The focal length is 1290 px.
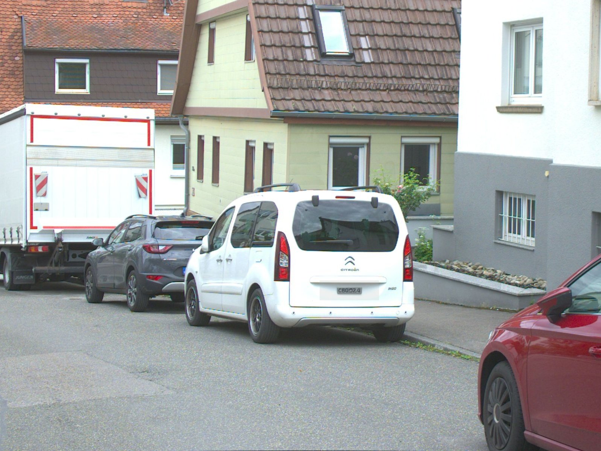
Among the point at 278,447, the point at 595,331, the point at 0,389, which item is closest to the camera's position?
the point at 595,331

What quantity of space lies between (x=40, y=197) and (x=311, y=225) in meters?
11.0

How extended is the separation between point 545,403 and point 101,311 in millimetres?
13770

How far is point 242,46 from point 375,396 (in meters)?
19.1

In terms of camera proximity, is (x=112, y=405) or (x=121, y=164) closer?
(x=112, y=405)

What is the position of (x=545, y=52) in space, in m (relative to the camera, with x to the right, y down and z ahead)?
(3.80, -2.66, 19.93)

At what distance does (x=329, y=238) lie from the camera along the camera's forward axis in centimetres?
1427

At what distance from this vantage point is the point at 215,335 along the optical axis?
16004 millimetres

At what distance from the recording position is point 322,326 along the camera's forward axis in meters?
14.2

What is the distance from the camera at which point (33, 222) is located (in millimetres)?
24332

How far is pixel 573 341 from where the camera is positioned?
21.9 feet

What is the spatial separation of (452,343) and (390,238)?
4.54 ft

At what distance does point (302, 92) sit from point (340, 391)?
14.7m

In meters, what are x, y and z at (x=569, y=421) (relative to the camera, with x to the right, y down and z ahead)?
(1.40, 1.01, 6.71)

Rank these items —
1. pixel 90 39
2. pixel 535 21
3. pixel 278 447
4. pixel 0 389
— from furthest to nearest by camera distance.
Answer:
pixel 90 39, pixel 535 21, pixel 0 389, pixel 278 447

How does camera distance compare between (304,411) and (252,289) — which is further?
(252,289)

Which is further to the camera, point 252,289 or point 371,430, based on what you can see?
point 252,289

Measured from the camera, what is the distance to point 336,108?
81.6 feet

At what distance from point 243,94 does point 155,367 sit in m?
16.7

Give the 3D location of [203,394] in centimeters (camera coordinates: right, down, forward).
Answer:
(-82, 141, 1086)

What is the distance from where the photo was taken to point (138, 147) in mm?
25079

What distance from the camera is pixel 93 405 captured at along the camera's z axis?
34.1 feet

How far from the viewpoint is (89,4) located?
47.4 m
